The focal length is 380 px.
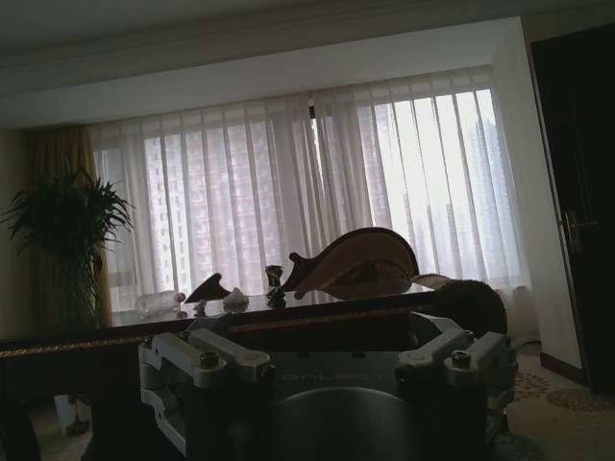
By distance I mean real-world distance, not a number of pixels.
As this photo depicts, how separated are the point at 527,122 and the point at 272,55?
166.3 cm

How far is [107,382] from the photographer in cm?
93.9

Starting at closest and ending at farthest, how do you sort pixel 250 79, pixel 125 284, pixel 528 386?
pixel 528 386 < pixel 250 79 < pixel 125 284

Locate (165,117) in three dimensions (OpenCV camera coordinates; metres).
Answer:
(-1.222, -1.023, 3.322)

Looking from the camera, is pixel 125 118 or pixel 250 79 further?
pixel 125 118

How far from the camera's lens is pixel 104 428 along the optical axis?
1.34 metres

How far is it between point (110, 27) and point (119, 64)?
21.6 centimetres

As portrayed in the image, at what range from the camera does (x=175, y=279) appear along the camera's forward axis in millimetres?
3221

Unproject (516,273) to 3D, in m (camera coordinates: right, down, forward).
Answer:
(1.740, 0.331, 3.054)

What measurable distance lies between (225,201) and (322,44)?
1.50 m

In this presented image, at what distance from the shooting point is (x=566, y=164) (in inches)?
82.08

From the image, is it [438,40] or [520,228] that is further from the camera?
[520,228]

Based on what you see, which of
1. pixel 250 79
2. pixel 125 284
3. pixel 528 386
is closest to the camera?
pixel 528 386

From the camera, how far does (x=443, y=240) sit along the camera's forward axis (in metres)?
3.11

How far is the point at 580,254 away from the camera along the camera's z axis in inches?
80.77

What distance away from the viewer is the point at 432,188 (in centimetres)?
314.8

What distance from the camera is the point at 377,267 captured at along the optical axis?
226.4 cm

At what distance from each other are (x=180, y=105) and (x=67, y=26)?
92.1 cm

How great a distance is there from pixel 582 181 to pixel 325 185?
5.850ft

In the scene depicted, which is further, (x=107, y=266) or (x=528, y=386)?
(x=107, y=266)

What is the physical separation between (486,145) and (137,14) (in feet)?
9.04

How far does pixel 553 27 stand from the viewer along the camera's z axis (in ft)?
7.40

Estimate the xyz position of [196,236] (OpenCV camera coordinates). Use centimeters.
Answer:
(-91.9, 3.4, 323.1)
